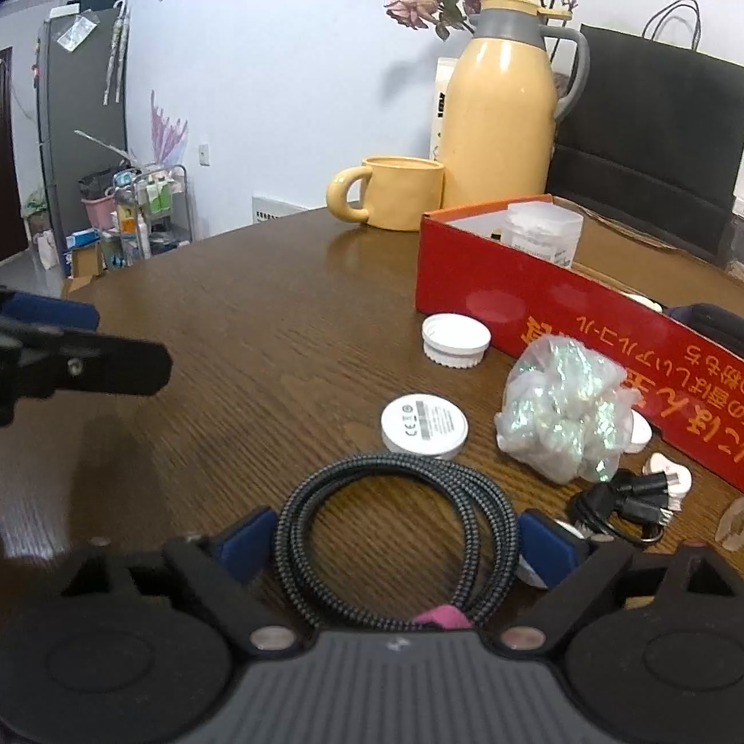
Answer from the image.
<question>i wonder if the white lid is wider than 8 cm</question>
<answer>Nope.</answer>
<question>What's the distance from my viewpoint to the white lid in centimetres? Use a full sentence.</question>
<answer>The camera sees the white lid at a depth of 24.3 cm.</answer>
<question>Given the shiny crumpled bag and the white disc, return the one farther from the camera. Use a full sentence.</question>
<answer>Out of the shiny crumpled bag and the white disc, the one further from the camera is the white disc.</answer>
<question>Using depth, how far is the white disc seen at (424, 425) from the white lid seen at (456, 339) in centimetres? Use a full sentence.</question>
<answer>Taking depth into account, the white disc and the white lid are 7.1 cm apart.</answer>
